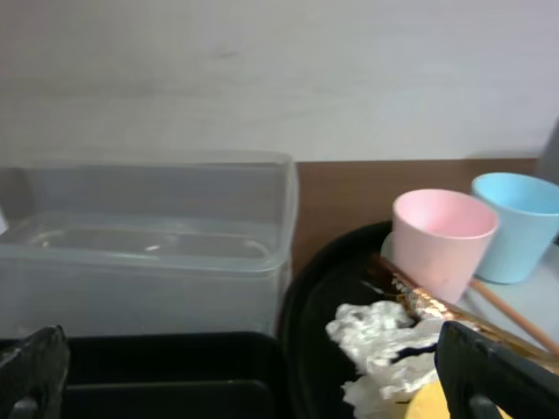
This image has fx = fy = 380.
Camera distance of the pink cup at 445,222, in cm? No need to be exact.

33 cm

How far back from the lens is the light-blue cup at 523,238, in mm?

313 mm

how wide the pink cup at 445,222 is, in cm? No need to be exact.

7 cm

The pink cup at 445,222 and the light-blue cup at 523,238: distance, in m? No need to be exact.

0.06 m

